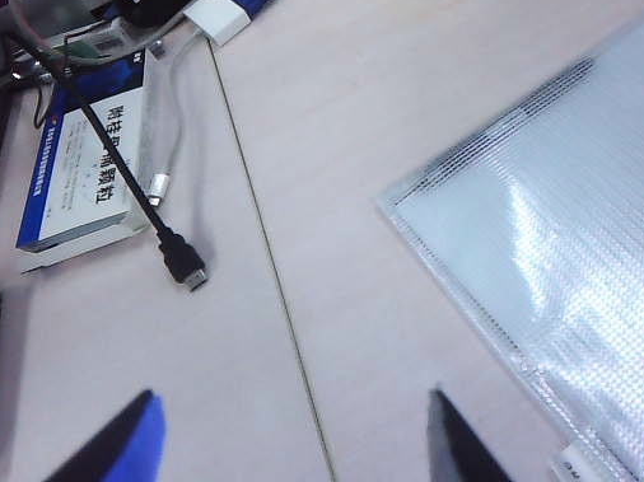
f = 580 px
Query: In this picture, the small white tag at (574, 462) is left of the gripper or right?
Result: right
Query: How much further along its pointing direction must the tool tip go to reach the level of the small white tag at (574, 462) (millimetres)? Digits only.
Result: 102
